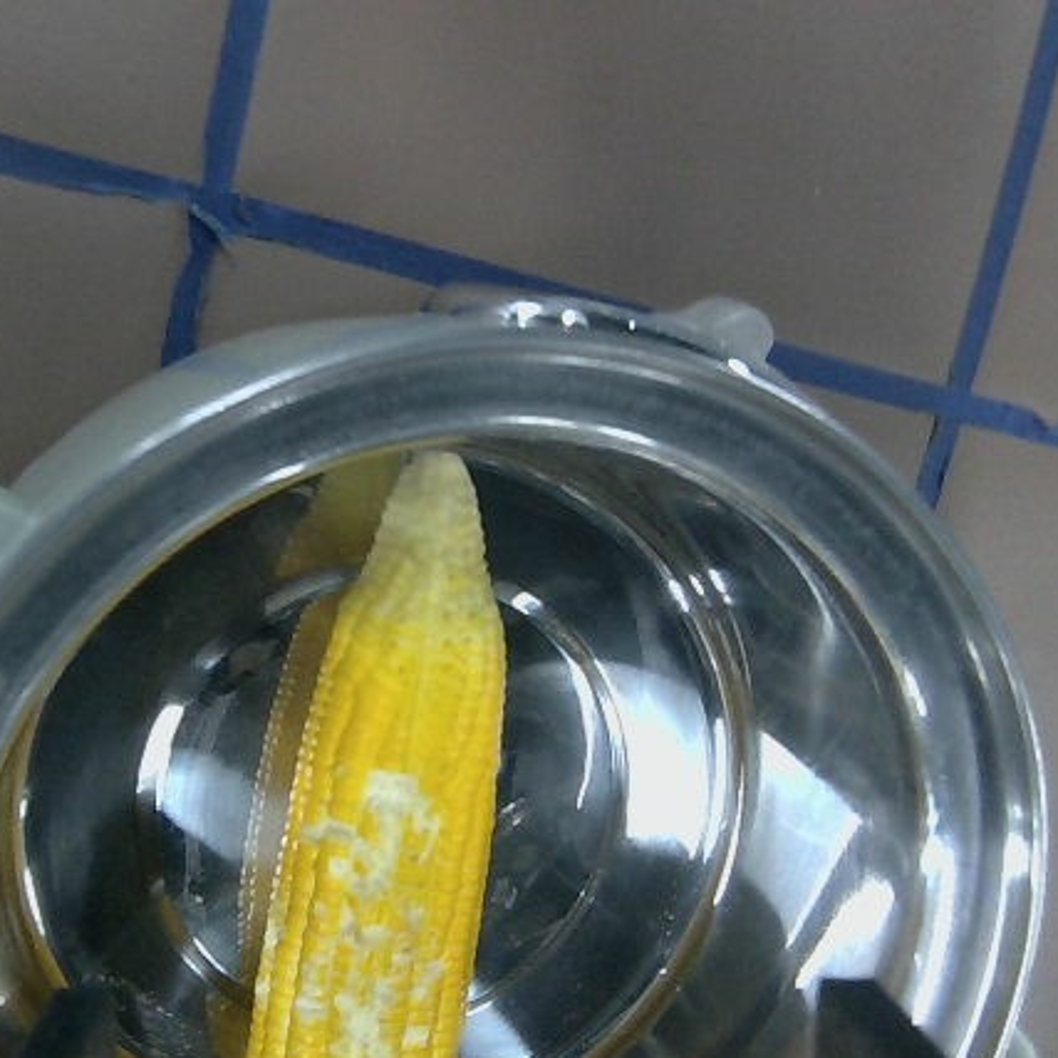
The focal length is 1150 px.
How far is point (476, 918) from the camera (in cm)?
26.7
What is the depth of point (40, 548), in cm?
18.3
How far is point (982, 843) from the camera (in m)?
0.244
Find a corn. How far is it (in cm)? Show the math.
Position in the image: (372, 922)
Endpoints: (288, 810), (489, 843)
Size in the image = √((489 − 288)² + (843 − 810)²) = 204 px
Physical size ≈ 4.6 cm
Distance = focal length × physical size ÷ size in the image = 1150 × 4.6 ÷ 204 = 25.9 cm
